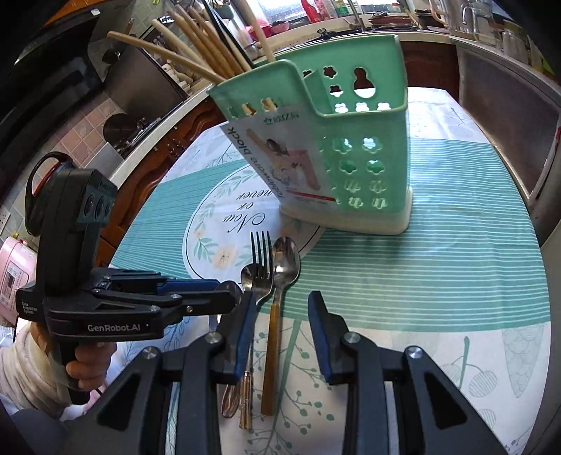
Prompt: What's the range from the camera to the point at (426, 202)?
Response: Roughly 164 millimeters

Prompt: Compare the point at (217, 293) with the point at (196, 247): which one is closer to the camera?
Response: The point at (217, 293)

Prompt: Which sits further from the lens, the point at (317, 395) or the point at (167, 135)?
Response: The point at (167, 135)

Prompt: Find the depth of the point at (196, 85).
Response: Roughly 883 millimeters

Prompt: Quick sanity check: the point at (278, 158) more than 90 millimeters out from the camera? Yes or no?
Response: Yes

